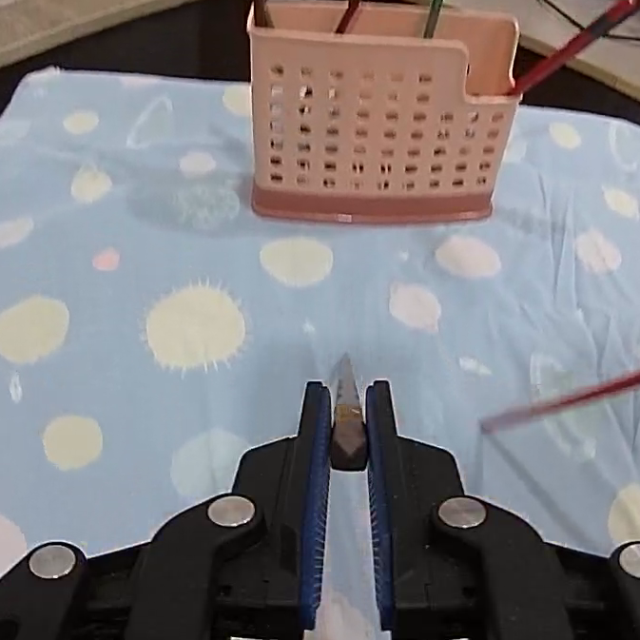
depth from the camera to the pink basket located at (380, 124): 0.382 m
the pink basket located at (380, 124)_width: 0.178 m
